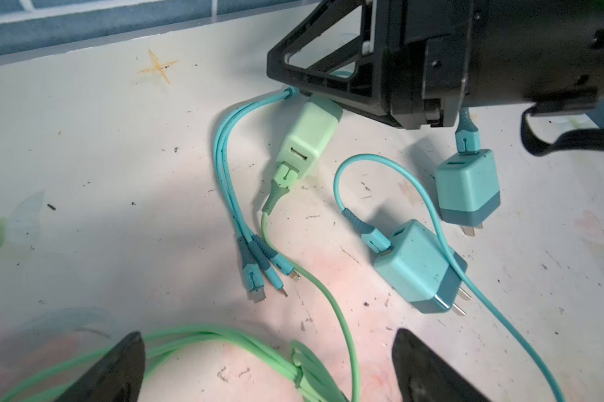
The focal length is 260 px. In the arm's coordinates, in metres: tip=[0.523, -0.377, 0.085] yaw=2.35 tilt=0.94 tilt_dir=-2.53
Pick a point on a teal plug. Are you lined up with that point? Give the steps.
Teal plug: at (467, 179)
Spot straight below the gripper: (239, 337)
Error right in the picture ~ 0.156 m
Error up in the picture ~ 0.093 m
Picture right, in the arm's axes = (cos(yaw), sin(yaw)) = (cos(2.35), sin(2.35)) = (-0.703, 0.711)
Picture up, in the arm's axes = (-sin(yaw), cos(yaw)) = (-0.711, -0.703)
Move = error right * picture right + error up * picture up = 0.156 * (-0.703, 0.711) + 0.093 * (-0.711, -0.703) = (-0.176, 0.046) m
New position = tip + move = (0.523, -0.377) + (-0.176, 0.046) = (0.347, -0.331) m
Length of the move = sqrt((-0.176)**2 + 0.046**2) = 0.182 m
Lined up (within 0.02 m)? 0.182 >= 0.02, so no
